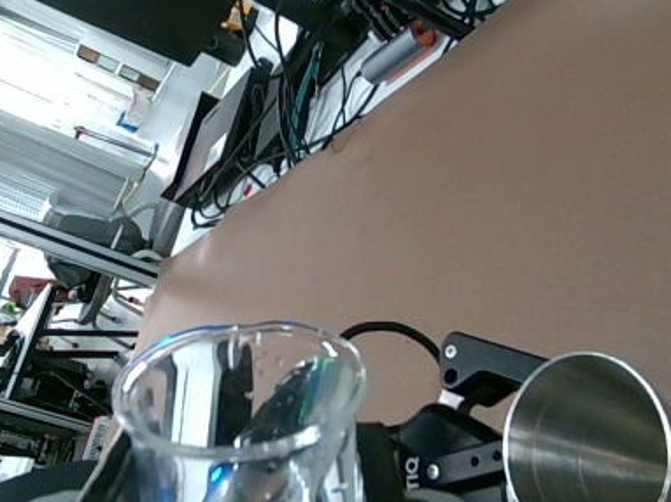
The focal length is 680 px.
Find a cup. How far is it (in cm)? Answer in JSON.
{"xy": [235, 413], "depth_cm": 16.4}
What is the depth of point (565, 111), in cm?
44.8
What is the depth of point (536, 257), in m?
0.42
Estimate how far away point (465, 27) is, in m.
0.62
